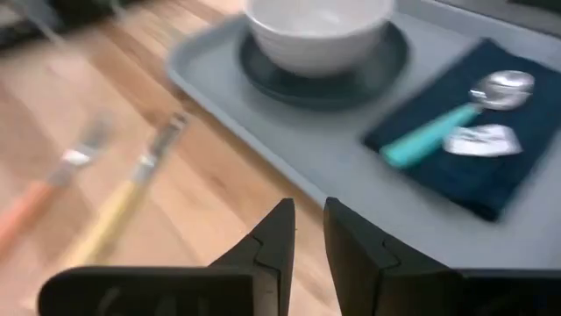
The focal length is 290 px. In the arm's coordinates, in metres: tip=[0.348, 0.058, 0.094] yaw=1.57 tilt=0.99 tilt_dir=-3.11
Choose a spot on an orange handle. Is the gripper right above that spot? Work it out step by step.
Orange handle: pixel (24, 211)
Going straight down, the gripper lands at: (303, 282)
Gap right in the image ≈ -0.246 m
Gap up in the image ≈ 0.060 m
Image right, in the arm's axes = (cos(yaw), sin(yaw)) = (cos(1.57), sin(1.57)) = (0.001, 1.000)
Image up, in the arm's axes = (-sin(yaw), cos(yaw)) = (-1.000, 0.001)
Move = gap right · image right + gap up · image up = -0.246 · (0.001, 1.000) + 0.060 · (-1.000, 0.001) = (-0.060, -0.246) m
Goal = tip + move = (0.348, 0.058) + (-0.060, -0.246) = (0.288, -0.188) m
Distance to move = √((-0.060)² + (-0.246)²) = 0.253 m
Lined up (within 0.02 m)? 0.253 ≥ 0.02, so no
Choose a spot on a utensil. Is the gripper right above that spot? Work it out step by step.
Utensil: pixel (501, 92)
Going straight down, the gripper lands at: (303, 282)
Gap right in the image ≈ 0.209 m
Gap up in the image ≈ 0.178 m
Image right, in the arm's axes = (cos(yaw), sin(yaw)) = (cos(1.57), sin(1.57)) = (0.001, 1.000)
Image up, in the arm's axes = (-sin(yaw), cos(yaw)) = (-1.000, 0.001)
Move = gap right · image right + gap up · image up = 0.209 · (0.001, 1.000) + 0.178 · (-1.000, 0.001) = (-0.178, 0.209) m
Goal = tip + move = (0.348, 0.058) + (-0.178, 0.209) = (0.170, 0.267) m
Distance to move = √((-0.178)² + 0.209²) = 0.275 m
Lined up (within 0.02 m)? 0.275 ≥ 0.02, so no
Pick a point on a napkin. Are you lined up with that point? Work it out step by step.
Napkin: pixel (478, 181)
Going straight down, the gripper lands at: (303, 282)
Gap right in the image ≈ 0.147 m
Gap up in the image ≈ 0.075 m
Image right, in the arm's axes = (cos(yaw), sin(yaw)) = (cos(1.57), sin(1.57)) = (0.001, 1.000)
Image up, in the arm's axes = (-sin(yaw), cos(yaw)) = (-1.000, 0.001)
Move = gap right · image right + gap up · image up = 0.147 · (0.001, 1.000) + 0.075 · (-1.000, 0.001) = (-0.075, 0.147) m
Goal = tip + move = (0.348, 0.058) + (-0.075, 0.147) = (0.273, 0.205) m
Distance to move = √((-0.075)² + 0.147²) = 0.165 m
Lined up (within 0.02 m)? 0.165 ≥ 0.02, so no
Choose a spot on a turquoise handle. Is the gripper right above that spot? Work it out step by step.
Turquoise handle: pixel (414, 146)
Going straight down, the gripper lands at: (303, 282)
Gap right in the image ≈ 0.100 m
Gap up in the image ≈ 0.107 m
Image right, in the arm's axes = (cos(yaw), sin(yaw)) = (cos(1.57), sin(1.57)) = (0.001, 1.000)
Image up, in the arm's axes = (-sin(yaw), cos(yaw)) = (-1.000, 0.001)
Move = gap right · image right + gap up · image up = 0.100 · (0.001, 1.000) + 0.107 · (-1.000, 0.001) = (-0.107, 0.100) m
Goal = tip + move = (0.348, 0.058) + (-0.107, 0.100) = (0.241, 0.158) m
Distance to move = √((-0.107)² + 0.100²) = 0.146 m
Lined up (within 0.02 m)? 0.146 ≥ 0.02, so no
